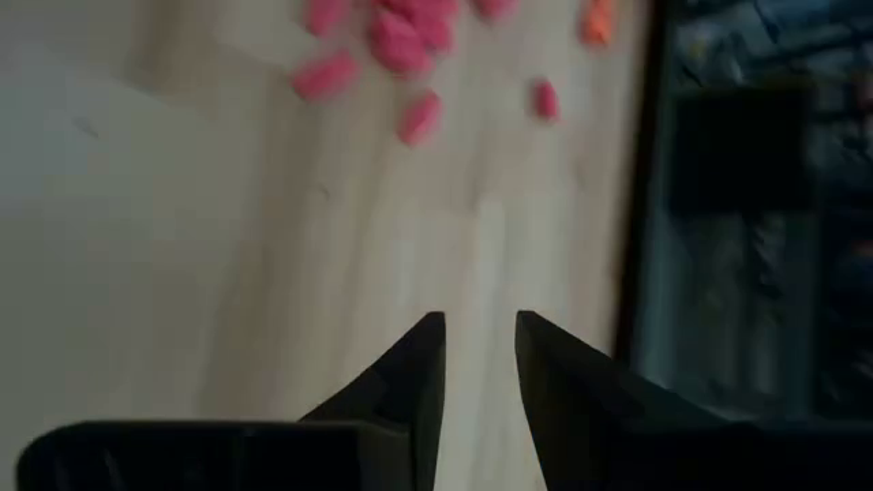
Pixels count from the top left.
Input: In the gripper's frame, what's the up/down move from the current aim to the pink crayons at [396, 49]?
Output: 6.9 cm up
Input: left shift needed to align gripper with the pink crayons at [396, 49]? Answer yes or no.
Output: yes
Input: In the approach direction, what's the distance between the fingertips and the pink crayons at [396, 49]?
Output: 11.8 cm
